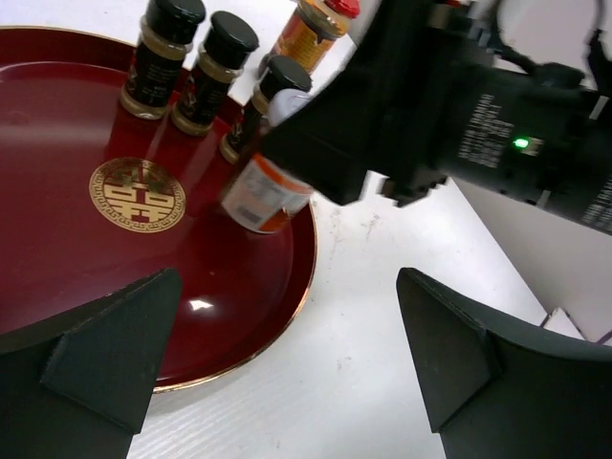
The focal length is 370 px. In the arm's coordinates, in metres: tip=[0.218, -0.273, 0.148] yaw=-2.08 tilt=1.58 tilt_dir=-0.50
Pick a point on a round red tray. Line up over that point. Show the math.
Round red tray: at (109, 193)
Spot straight below the gripper: (177, 372)
Gap right in the picture ≈ -0.077 m
Gap up in the picture ≈ 0.116 m
Picture right, in the arm's axes = (cos(yaw), sin(yaw)) = (cos(-2.08), sin(-2.08)) = (-0.487, -0.873)
Picture up, in the arm's axes = (-sin(yaw), cos(yaw)) = (0.873, -0.487)
Move = gap right * picture right + gap up * picture up = -0.077 * (-0.487, -0.873) + 0.116 * (0.873, -0.487) = (0.139, 0.011) m
New position = tip + move = (0.218, -0.273) + (0.139, 0.011) = (0.357, -0.262) m
Distance to move = sqrt(0.139^2 + 0.011^2) = 0.139 m
Lined up before the move (within 0.02 m)? 0.139 >= 0.02, so no
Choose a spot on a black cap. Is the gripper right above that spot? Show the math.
Black cap: at (175, 19)
Spot straight below the gripper: (177, 372)
Gap right in the picture ≈ -0.082 m
Gap up in the picture ≈ 0.200 m
Picture right, in the arm's axes = (cos(yaw), sin(yaw)) = (cos(-2.08), sin(-2.08)) = (-0.487, -0.873)
Picture up, in the arm's axes = (-sin(yaw), cos(yaw)) = (0.873, -0.487)
Move = gap right * picture right + gap up * picture up = -0.082 * (-0.487, -0.873) + 0.200 * (0.873, -0.487) = (0.215, -0.026) m
New position = tip + move = (0.218, -0.273) + (0.215, -0.026) = (0.433, -0.299) m
Distance to move = sqrt(0.215^2 + (-0.026)^2) = 0.217 m
Lined up (within 0.02 m)? 0.217 >= 0.02, so no
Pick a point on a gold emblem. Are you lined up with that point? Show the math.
Gold emblem: at (135, 191)
Spot straight below the gripper: (177, 372)
Gap right in the picture ≈ -0.061 m
Gap up in the picture ≈ 0.126 m
Picture right, in the arm's axes = (cos(yaw), sin(yaw)) = (cos(-2.08), sin(-2.08)) = (-0.487, -0.873)
Picture up, in the arm's axes = (-sin(yaw), cos(yaw)) = (0.873, -0.487)
Move = gap right * picture right + gap up * picture up = -0.061 * (-0.487, -0.873) + 0.126 * (0.873, -0.487) = (0.140, -0.008) m
New position = tip + move = (0.218, -0.273) + (0.140, -0.008) = (0.358, -0.281) m
Distance to move = sqrt(0.140^2 + (-0.008)^2) = 0.140 m
Lined up (within 0.02 m)? 0.140 >= 0.02, so no
